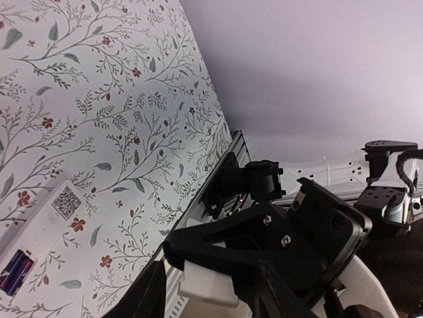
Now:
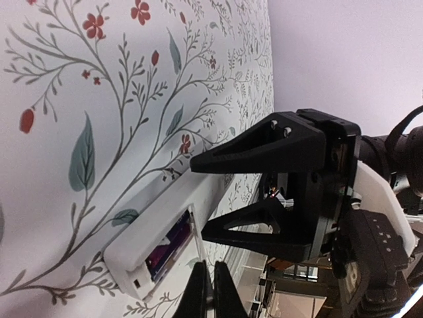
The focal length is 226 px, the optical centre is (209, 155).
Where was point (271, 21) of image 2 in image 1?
[196, 23]
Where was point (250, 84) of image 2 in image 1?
[138, 109]
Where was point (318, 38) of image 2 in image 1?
[248, 23]
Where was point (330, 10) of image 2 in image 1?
out of view
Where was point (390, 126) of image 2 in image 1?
[363, 92]
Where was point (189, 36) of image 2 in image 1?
[8, 120]
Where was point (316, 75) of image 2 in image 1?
[259, 63]
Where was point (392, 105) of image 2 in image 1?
[357, 68]
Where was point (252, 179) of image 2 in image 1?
[178, 197]
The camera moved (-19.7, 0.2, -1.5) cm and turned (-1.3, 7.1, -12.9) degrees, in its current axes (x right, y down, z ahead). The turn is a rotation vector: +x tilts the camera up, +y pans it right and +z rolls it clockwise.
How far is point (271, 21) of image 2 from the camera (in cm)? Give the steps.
Match in image 1: (196, 23)
Lens distortion: too large to triangulate
Depth by eye ≈ 55.5 cm
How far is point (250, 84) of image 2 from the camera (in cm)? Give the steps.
Match in image 1: (138, 109)
Lens distortion: small
Corrected for the turn = (138, 109) rotated by (1.3, -7.1, 12.9) degrees = (119, 83)
Disparity in x = 119 - 250 = -131 px
Pixels from centre = 119 - 209 = -90 px
Depth = (focal length × move right - pixels from centre × move ahead) / disparity = (226 × (-19.7) - (-90) × (-1.5)) / (-131) = (-4452.2 - 135) / (-131) = -4587.2 / (-131) = 35.0 cm
